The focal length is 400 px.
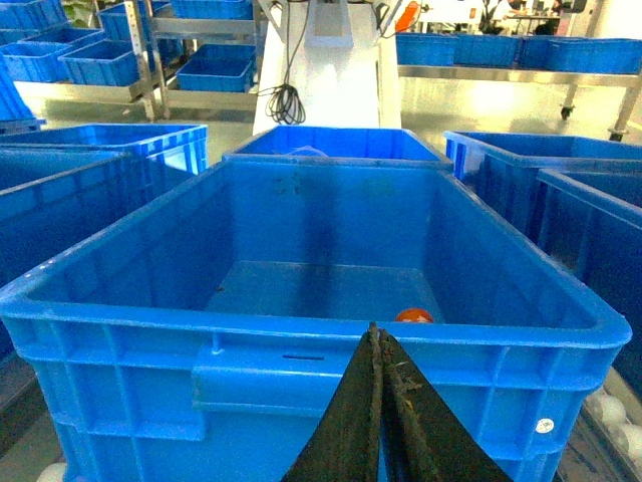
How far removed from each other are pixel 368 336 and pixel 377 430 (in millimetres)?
33

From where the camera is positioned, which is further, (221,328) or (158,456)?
(158,456)

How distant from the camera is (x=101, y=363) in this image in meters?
0.198

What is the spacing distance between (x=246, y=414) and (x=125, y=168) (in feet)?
1.687

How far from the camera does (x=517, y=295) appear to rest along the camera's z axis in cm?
29.6

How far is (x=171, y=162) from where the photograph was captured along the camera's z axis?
0.822 metres

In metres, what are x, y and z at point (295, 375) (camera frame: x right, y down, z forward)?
(-0.015, 0.058, 0.186)

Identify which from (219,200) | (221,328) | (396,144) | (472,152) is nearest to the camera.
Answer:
(221,328)

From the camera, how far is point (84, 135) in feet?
3.298

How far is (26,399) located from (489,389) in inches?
14.58

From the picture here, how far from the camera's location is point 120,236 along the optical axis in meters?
0.295

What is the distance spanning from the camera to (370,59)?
48.85 inches

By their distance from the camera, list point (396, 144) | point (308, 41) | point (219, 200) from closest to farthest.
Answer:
1. point (219, 200)
2. point (396, 144)
3. point (308, 41)

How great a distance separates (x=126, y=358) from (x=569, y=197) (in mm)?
530

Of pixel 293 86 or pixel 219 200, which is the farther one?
pixel 293 86

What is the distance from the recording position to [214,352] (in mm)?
191

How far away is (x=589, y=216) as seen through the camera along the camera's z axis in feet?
1.521

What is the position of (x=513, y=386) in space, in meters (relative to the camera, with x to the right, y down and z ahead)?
(0.089, 0.065, 0.192)

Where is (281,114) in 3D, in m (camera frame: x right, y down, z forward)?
(-0.146, -0.430, 1.278)

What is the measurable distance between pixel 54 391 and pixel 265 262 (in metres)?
0.409

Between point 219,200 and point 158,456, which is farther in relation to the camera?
point 219,200

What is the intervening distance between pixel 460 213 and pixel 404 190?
140 millimetres

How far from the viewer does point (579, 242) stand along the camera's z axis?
0.490 meters
